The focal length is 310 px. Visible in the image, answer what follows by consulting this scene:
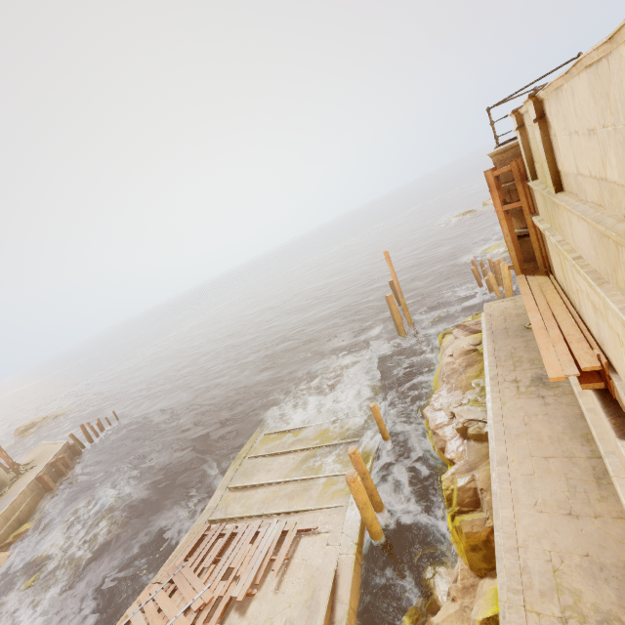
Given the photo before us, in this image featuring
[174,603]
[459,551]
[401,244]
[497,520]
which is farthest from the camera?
[401,244]

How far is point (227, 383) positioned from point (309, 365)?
30.0 ft

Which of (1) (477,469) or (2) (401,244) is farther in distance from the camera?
(2) (401,244)

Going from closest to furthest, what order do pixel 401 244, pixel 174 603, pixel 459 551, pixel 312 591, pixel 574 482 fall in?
1. pixel 574 482
2. pixel 459 551
3. pixel 312 591
4. pixel 174 603
5. pixel 401 244

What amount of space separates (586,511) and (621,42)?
225 inches

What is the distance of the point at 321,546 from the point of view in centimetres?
873

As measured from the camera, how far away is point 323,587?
7547 mm

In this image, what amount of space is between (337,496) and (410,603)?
3.28m

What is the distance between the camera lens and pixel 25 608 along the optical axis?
1262 centimetres

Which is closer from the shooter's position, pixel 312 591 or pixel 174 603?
pixel 312 591

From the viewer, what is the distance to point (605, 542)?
4199mm

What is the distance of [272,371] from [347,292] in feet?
56.8

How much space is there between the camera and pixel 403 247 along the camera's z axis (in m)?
50.2

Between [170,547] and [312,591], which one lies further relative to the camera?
[170,547]

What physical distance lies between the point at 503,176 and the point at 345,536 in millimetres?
10601

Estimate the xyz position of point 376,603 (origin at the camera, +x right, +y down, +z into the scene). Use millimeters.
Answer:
(1602, 7278, 7828)

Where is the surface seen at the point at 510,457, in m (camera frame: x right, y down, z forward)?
(3.73, 2.73, 5.89)

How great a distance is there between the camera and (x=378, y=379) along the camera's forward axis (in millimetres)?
17531

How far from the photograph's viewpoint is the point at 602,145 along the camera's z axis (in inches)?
117

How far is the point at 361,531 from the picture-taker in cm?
880

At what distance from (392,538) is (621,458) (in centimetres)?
680

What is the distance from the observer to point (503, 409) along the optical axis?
6.98 metres

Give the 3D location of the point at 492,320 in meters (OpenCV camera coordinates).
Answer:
(6.10, 0.28, 10.59)
